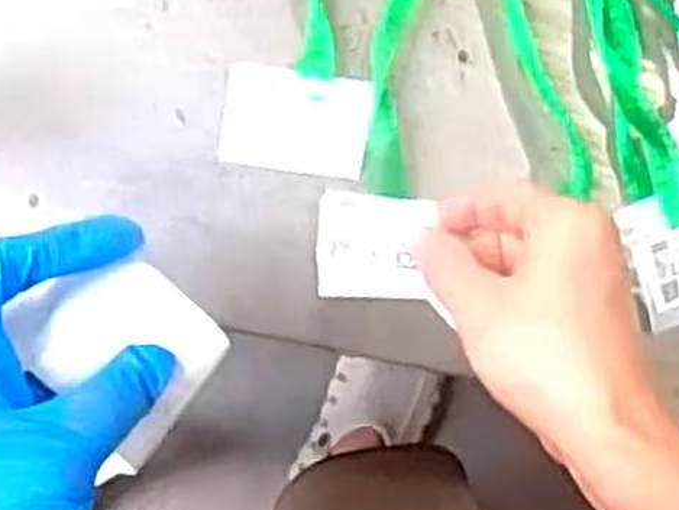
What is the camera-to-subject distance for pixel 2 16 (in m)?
0.438

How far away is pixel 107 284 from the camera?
363 mm

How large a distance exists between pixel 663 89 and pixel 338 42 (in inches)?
5.56

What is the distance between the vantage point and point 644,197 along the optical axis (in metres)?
0.466

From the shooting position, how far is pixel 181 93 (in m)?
0.444

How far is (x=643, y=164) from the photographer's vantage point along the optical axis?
0.465m

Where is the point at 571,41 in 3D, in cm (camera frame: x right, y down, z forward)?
(9.8, -9.2, 46.7)

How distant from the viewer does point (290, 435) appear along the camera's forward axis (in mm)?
1262

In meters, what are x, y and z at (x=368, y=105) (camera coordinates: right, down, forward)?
(0.011, -0.062, 0.448)

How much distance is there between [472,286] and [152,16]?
17.3 centimetres

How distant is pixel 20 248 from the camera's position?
0.340 metres

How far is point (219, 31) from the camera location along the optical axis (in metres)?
0.446

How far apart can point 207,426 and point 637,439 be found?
0.924m

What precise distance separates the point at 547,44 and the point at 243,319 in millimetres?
176

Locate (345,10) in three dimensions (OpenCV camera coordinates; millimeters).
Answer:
(2, -103, 454)

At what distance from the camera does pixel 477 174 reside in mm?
459
